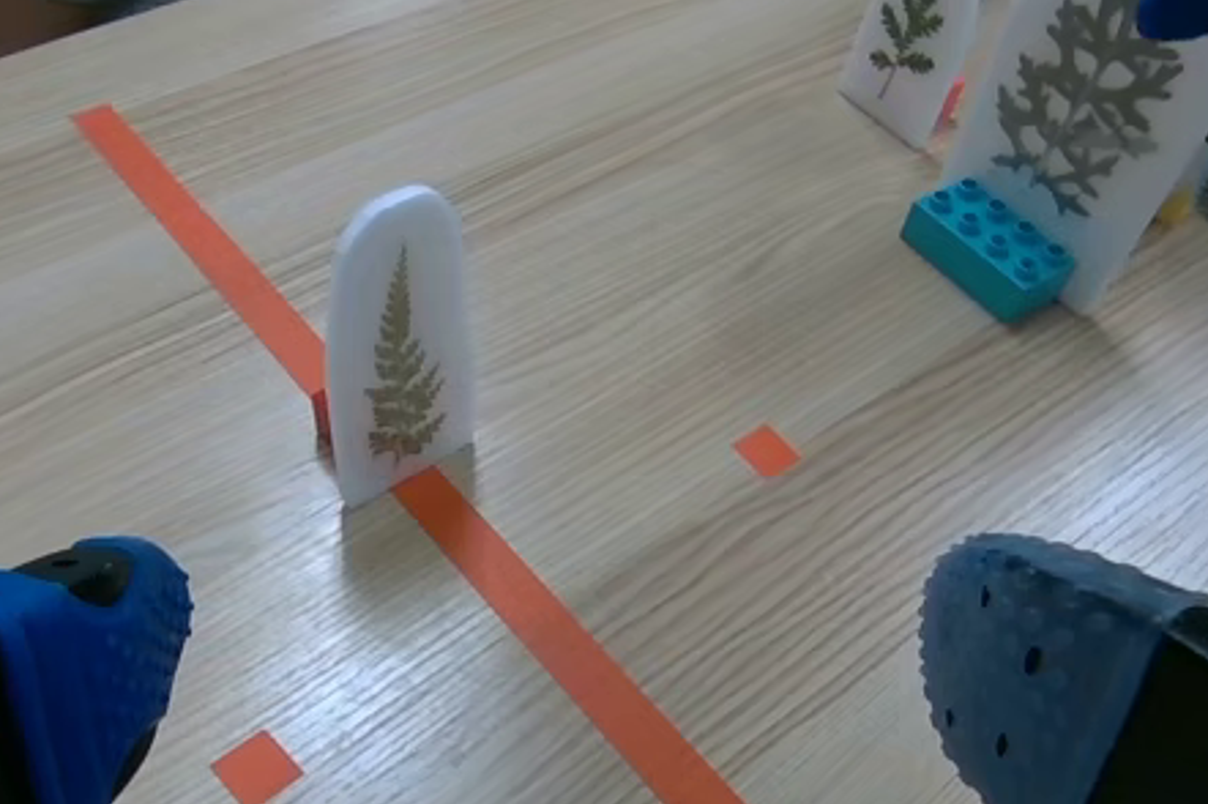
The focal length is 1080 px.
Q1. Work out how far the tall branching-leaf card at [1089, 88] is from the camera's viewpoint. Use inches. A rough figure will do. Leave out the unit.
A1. 16

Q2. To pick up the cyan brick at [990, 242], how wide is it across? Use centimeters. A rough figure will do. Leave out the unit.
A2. 4

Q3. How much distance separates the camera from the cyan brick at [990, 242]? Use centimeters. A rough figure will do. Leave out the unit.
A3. 44

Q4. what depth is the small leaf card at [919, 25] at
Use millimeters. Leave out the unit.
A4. 485

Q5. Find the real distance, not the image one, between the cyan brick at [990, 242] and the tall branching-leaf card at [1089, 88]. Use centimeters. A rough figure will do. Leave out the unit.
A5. 6

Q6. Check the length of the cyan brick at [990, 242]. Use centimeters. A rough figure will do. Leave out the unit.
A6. 7

